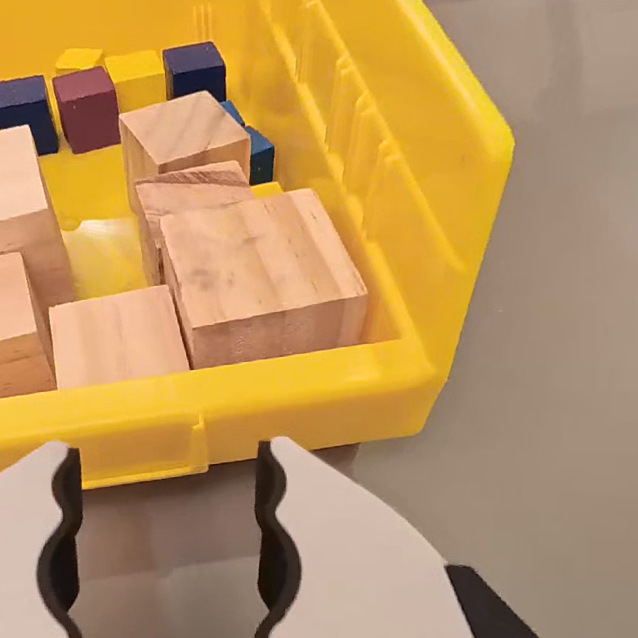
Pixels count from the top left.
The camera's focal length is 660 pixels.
how far is the spot at pixel (189, 598) from the spot at pixel (230, 265) in real life

Roughly 9.8 centimeters

how far is the spot at pixel (108, 602) from the spot at pixel (232, 211) in real life

Roughly 12.6 centimeters

how far is the spot at pixel (317, 100) from the spot at pixel (447, 344) in real life

Roughly 12.1 centimeters

Taking the spot at pixel (447, 344) as the reference, how far behind it is the spot at pixel (232, 211) in depth?

Roughly 4.4 centimeters

What's the range from the camera to the spot at pixel (108, 602)?

Roughly 17.2 centimeters

